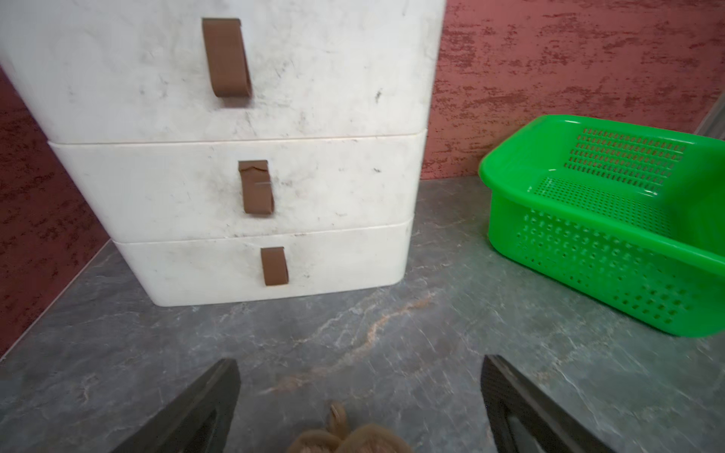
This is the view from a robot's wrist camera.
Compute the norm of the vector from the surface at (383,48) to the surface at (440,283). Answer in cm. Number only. 21.8
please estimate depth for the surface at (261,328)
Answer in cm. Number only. 23.6
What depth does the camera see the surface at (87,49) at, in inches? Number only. 5.5
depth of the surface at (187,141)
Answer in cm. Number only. 17.3
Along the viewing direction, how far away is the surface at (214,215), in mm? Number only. 204
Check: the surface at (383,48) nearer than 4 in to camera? Nope
